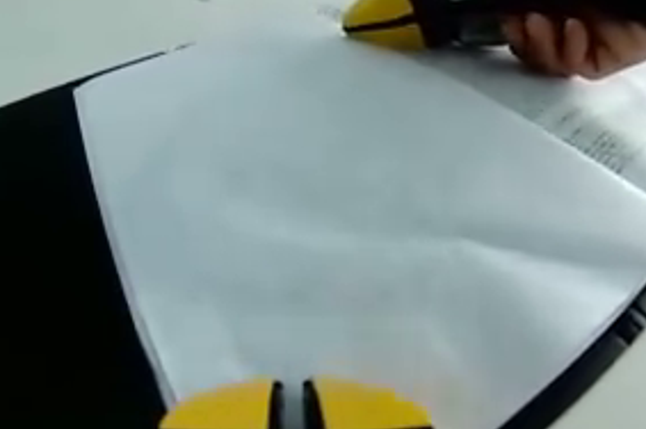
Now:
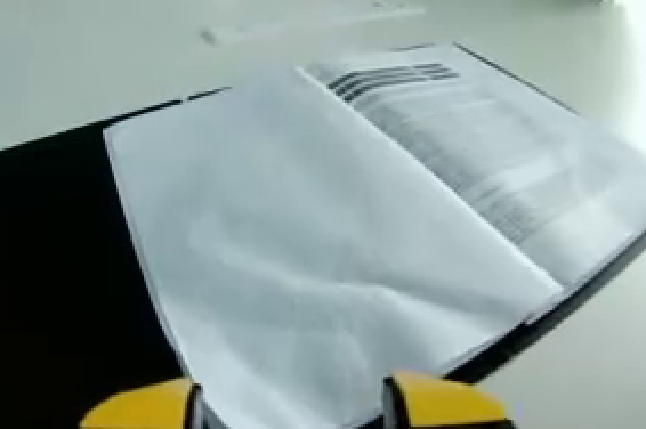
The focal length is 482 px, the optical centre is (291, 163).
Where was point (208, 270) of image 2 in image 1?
[204, 237]
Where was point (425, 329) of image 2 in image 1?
[537, 290]
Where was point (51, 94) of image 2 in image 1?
[21, 64]
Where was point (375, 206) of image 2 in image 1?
[428, 140]
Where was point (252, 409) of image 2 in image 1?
out of view
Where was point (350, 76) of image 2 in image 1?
hidden
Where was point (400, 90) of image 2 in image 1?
hidden
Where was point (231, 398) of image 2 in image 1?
hidden
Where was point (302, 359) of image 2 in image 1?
[355, 358]
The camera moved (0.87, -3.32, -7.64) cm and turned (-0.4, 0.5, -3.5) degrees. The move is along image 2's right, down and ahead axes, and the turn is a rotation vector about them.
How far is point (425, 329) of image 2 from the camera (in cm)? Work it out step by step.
Match in image 1: (537, 290)
Lens distortion: too large to triangulate
Estimated depth ≈ 21.1 cm
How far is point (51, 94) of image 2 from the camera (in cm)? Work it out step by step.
Match in image 1: (21, 64)
Lens distortion: too large to triangulate
Estimated depth ≈ 44.1 cm
